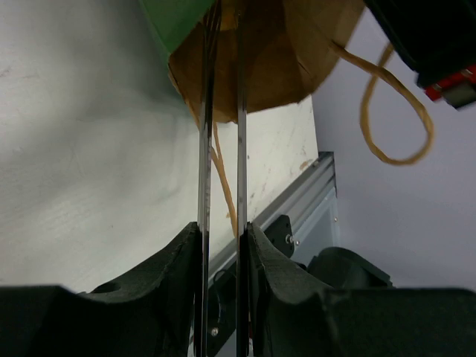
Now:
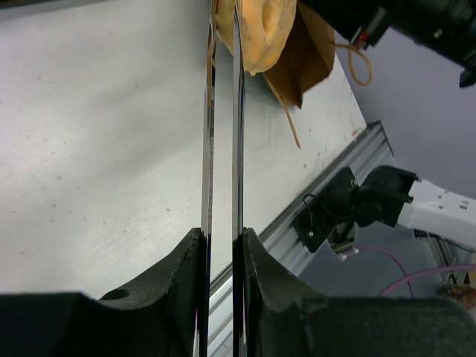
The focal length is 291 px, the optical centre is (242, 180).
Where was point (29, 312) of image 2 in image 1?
on the gripper
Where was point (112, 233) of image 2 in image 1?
out of view
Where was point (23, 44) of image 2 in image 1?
out of view
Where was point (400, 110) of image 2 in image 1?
[361, 148]
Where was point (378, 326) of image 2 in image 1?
on the gripper
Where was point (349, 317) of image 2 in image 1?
on the gripper
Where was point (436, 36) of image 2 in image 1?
moved
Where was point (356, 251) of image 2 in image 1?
hidden
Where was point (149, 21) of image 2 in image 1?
out of view
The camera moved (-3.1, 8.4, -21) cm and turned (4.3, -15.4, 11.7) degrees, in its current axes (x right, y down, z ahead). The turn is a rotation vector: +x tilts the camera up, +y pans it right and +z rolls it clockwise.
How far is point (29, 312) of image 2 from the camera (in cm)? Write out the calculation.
Same point in image 1: it moves with the camera, so can't triangulate
Depth ≈ 3.2 cm
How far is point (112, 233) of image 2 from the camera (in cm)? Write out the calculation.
Same point in image 1: out of view, so can't triangulate
Depth ≈ 32.4 cm
